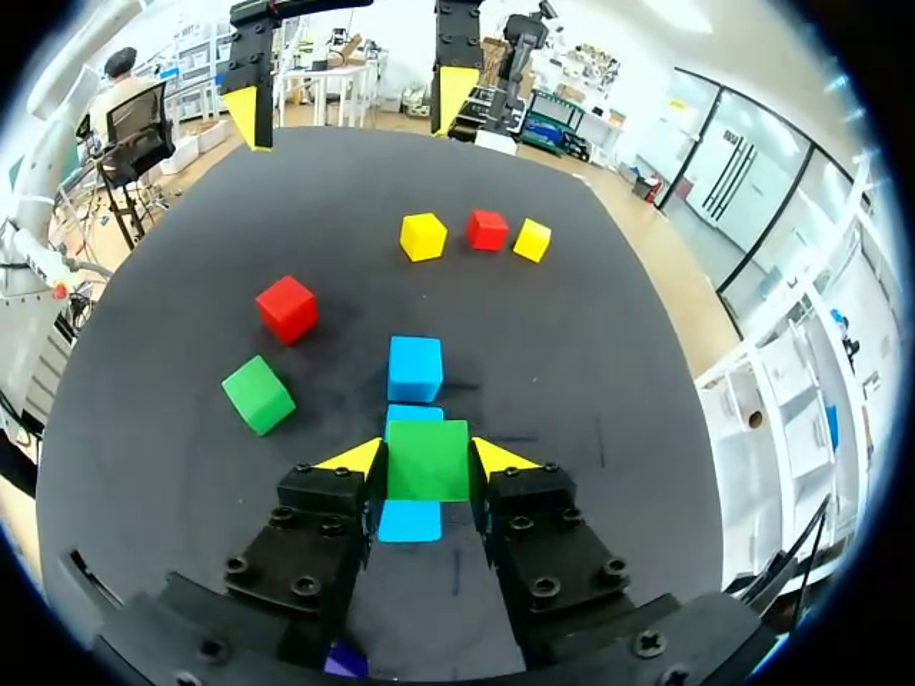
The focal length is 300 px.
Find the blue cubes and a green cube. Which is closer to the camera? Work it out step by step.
Blue cubes: at (416, 366), depth ≈ 17.2 cm
Green cube: at (426, 458), depth ≈ 9.9 cm
Depths: 9.9 < 17.2
Closer: green cube
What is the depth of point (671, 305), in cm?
171.5
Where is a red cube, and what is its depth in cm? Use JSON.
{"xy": [486, 230], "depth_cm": 27.8}
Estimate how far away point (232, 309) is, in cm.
19.9
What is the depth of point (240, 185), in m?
0.299
